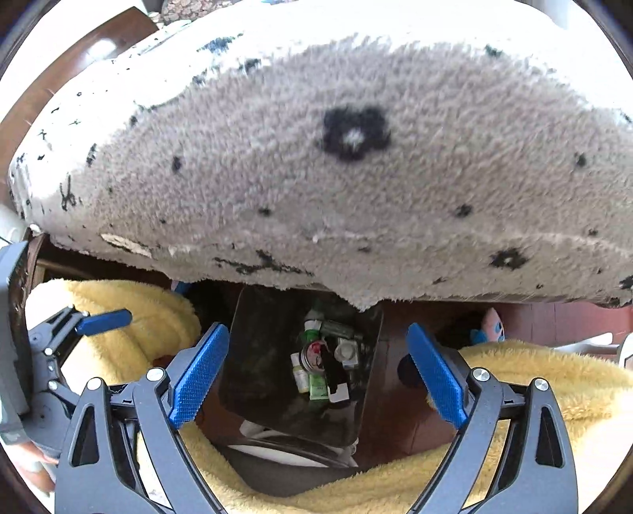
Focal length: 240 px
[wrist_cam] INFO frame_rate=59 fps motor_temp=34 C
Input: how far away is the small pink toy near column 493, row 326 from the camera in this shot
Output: about 34.4cm
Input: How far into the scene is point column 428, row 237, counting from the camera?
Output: about 12.3cm
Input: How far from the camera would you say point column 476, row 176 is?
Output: about 8.4cm
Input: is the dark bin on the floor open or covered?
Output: it's open at the top, so you can see the things inside.
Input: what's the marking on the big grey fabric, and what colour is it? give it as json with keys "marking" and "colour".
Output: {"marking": "flowers", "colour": "black"}
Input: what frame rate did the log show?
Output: the log showed a frame rate of 59 fps.
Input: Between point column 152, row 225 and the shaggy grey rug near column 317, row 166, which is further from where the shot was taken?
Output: point column 152, row 225
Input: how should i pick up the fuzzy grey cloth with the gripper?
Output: pinch a loose edge and lift gently
